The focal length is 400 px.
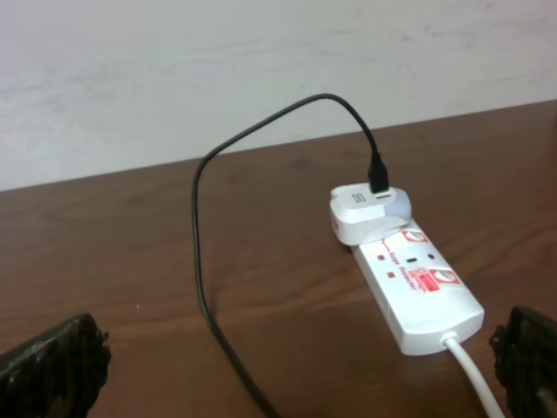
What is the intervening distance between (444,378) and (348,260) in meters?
0.136

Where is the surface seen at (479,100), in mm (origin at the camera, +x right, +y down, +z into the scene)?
(329, -177, 628)

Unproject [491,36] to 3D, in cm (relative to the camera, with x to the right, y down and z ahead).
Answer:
(32.1, -26.0, 57.5)

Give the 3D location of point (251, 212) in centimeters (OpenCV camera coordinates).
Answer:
(-3.1, 0.3, 46.5)

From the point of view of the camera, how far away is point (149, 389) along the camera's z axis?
0.932 feet

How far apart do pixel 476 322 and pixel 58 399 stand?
0.873 ft

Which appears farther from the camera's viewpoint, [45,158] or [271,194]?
[45,158]

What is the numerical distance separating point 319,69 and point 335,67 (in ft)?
0.078

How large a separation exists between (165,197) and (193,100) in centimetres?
14.9

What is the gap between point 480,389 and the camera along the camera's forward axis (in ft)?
0.776

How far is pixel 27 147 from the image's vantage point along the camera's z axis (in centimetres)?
57.8

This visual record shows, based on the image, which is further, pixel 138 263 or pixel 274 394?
pixel 138 263

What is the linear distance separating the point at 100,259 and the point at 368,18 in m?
0.461

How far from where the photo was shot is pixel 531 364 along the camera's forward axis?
7.5 centimetres

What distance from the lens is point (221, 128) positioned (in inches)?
23.61

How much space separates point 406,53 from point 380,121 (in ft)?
0.354

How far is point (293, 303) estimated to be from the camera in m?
0.333

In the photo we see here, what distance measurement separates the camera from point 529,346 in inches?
3.04

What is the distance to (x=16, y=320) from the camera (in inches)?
14.41

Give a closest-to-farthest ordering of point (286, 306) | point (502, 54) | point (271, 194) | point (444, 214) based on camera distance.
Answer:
point (286, 306) < point (444, 214) < point (271, 194) < point (502, 54)

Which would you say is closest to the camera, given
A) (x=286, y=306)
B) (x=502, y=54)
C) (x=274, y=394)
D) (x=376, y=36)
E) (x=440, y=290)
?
(x=274, y=394)

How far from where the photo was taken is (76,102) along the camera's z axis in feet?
1.817

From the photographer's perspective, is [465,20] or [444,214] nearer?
[444,214]
